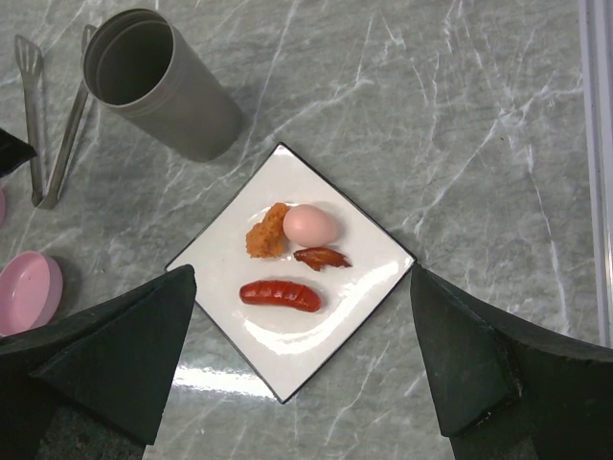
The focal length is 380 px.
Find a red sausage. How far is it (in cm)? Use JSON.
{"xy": [271, 291], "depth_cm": 41.8}
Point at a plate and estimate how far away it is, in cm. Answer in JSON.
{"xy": [285, 344], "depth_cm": 42.2}
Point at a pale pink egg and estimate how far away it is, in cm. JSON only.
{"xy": [309, 227], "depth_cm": 40.8}
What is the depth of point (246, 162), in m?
0.49
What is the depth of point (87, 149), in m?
0.54
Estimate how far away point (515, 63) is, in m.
0.44
